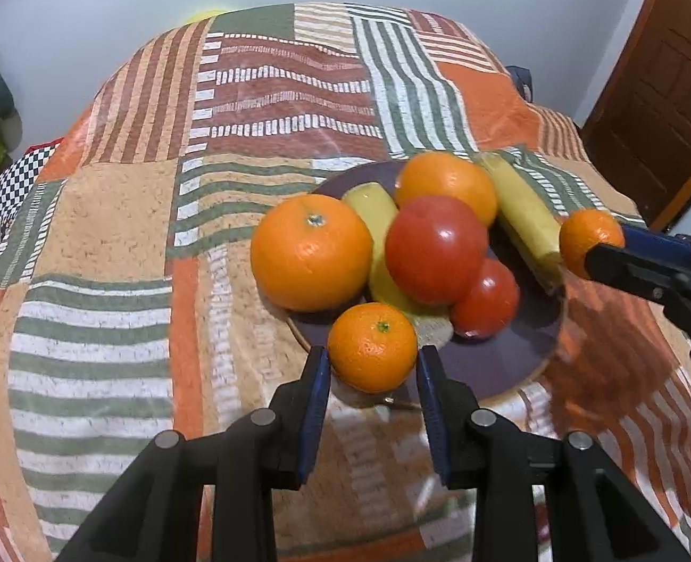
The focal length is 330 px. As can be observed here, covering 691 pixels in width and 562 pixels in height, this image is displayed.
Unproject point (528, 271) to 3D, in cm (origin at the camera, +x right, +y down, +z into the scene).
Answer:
(12.9, -0.6, 20.6)

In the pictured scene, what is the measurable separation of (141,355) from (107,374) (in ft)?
0.090

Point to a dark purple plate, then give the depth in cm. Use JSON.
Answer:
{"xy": [512, 355], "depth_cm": 17.2}

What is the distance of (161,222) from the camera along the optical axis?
224 millimetres

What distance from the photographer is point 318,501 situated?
5.26 inches

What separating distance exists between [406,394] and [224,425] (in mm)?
96

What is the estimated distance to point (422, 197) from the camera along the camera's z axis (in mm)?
146

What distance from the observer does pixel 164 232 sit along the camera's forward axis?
0.220 meters

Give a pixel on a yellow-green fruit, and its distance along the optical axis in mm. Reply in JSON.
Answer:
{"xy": [371, 206], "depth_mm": 199}

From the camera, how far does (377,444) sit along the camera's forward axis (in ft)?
0.483

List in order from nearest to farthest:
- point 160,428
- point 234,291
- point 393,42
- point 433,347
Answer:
point 433,347
point 160,428
point 234,291
point 393,42

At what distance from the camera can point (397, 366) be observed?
0.370 ft

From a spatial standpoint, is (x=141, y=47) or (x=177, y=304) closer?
(x=177, y=304)

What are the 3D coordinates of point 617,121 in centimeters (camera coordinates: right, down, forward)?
(164.6, -98.2, 130.0)

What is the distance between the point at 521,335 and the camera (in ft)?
0.593

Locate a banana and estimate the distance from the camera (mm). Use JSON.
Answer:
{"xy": [524, 211], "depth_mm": 189}

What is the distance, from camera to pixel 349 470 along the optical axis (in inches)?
5.57

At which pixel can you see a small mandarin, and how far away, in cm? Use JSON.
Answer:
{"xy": [371, 347], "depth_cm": 11.1}

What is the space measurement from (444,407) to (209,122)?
1.031 feet

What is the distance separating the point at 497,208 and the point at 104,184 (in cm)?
32.0

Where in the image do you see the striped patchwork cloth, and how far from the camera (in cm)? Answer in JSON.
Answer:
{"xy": [108, 226], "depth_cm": 20.7}

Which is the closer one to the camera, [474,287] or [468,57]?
[474,287]
